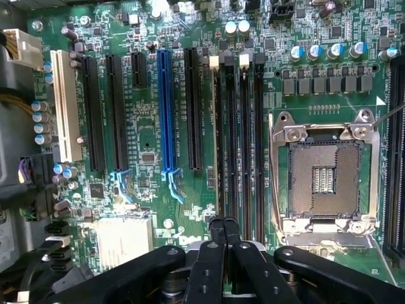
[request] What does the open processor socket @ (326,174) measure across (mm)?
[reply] My estimate is 77 mm.
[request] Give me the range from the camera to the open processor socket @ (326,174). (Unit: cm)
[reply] Roughly 18.4 cm.
